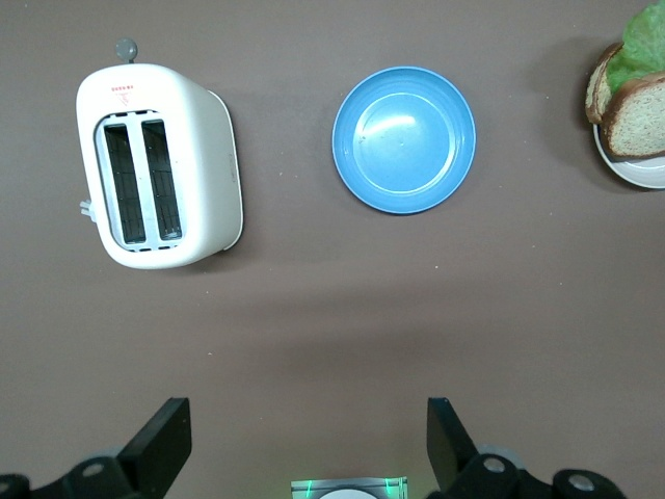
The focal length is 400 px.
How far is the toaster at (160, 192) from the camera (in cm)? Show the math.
Physical span ≈ 21.5 cm
Edges: (152, 65), (165, 267)
Span in the image = √((165 − 152)² + (267 − 65)²) = 202 px
Distance from the camera = focal length × physical span ÷ span in the image = 400 × 21.5 ÷ 202 = 42.6 cm
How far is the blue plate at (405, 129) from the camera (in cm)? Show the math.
Physical span ≈ 19.8 cm
Edges: (404, 67), (404, 213)
Span in the image = 213 − 67 = 146 px
Distance from the camera = focal length × physical span ÷ span in the image = 400 × 19.8 ÷ 146 = 54.2 cm
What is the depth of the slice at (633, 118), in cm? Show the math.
Physical span ≈ 10.1 cm
Edges: (633, 79), (633, 157)
Span in the image = 157 − 79 = 78 px
Distance from the camera = focal length × physical span ÷ span in the image = 400 × 10.1 ÷ 78 = 51.8 cm
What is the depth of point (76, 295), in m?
0.628
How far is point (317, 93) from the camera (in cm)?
56.9
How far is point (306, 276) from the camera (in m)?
0.615
